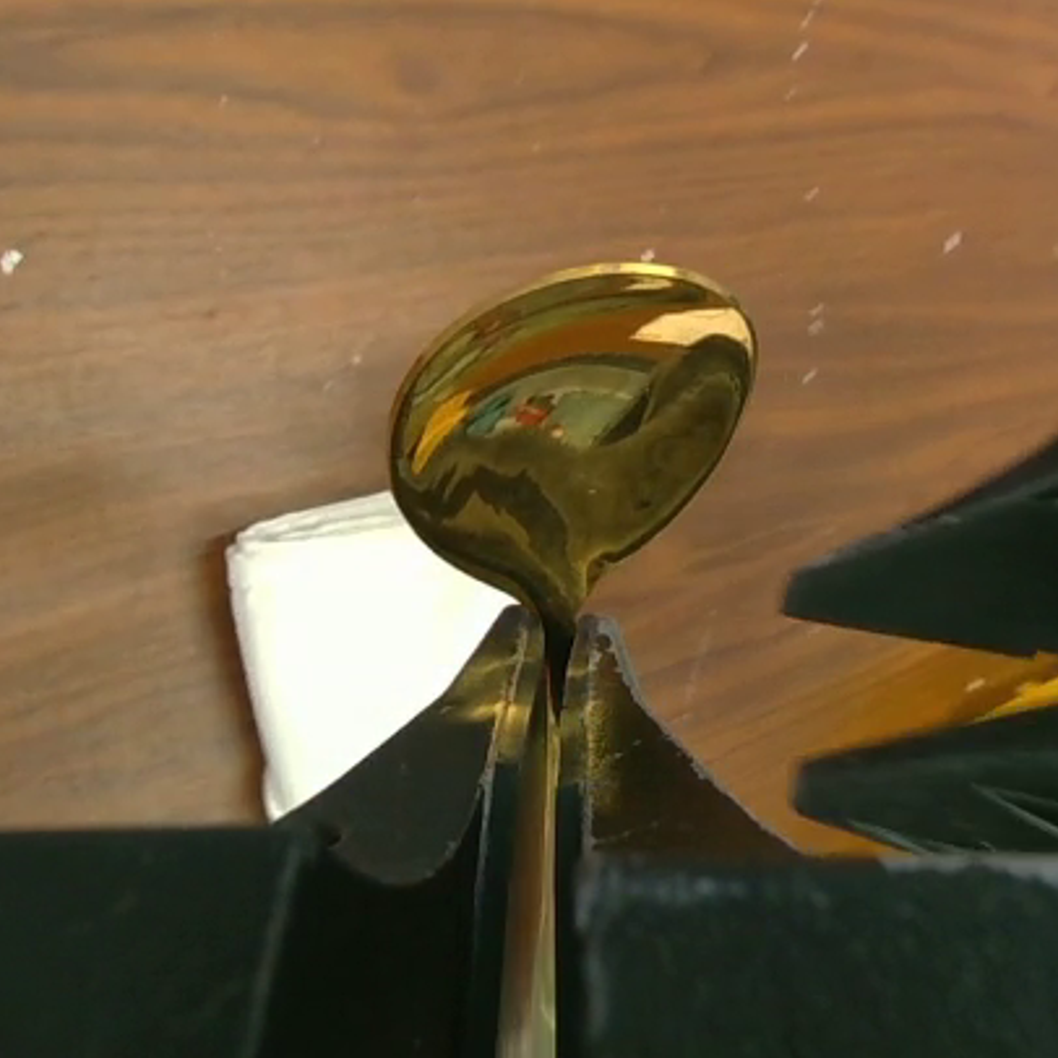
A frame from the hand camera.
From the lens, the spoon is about 12 centimetres away.
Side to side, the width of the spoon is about 4 centimetres.
